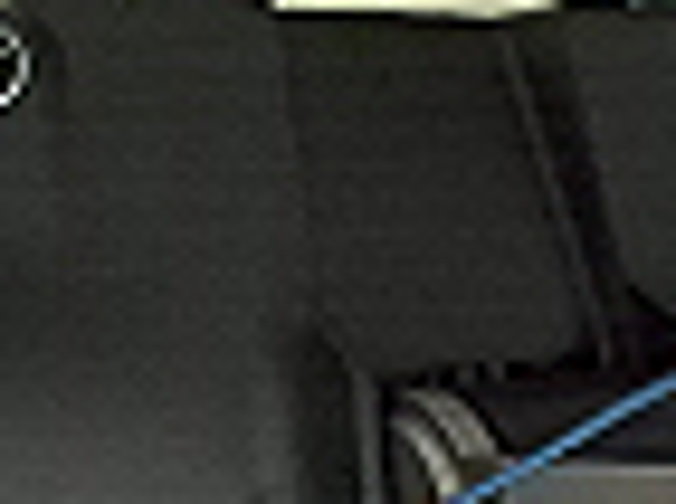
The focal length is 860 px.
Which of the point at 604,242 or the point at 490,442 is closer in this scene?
the point at 490,442

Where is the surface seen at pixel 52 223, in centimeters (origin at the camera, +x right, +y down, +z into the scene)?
(-14.4, -1.5, 42.0)

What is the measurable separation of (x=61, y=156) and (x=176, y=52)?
0.088 meters

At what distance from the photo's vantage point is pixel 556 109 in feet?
1.887

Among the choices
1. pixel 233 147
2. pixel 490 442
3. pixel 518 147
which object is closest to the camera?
pixel 490 442

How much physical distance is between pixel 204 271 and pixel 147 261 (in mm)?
30

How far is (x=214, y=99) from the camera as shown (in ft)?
1.527

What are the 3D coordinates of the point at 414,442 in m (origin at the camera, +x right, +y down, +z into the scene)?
(0.031, 0.082, 0.384)

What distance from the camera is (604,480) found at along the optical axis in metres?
0.322

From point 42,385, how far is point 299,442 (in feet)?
0.416

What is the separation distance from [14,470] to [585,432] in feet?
0.804

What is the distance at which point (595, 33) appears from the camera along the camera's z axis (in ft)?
1.907

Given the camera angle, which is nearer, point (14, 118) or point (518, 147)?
point (14, 118)

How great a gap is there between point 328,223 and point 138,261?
0.122 meters

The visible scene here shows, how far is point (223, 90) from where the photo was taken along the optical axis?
1.539 feet

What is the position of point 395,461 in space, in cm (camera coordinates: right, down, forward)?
(2.4, 9.2, 39.2)

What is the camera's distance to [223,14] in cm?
48.1

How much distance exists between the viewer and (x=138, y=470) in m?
0.401

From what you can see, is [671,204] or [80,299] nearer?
[80,299]

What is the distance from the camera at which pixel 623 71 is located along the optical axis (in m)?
0.581

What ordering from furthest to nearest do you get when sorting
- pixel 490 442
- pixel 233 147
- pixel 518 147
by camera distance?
pixel 518 147, pixel 233 147, pixel 490 442

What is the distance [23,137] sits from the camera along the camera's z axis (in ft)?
1.390

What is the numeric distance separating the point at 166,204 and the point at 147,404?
0.103 meters
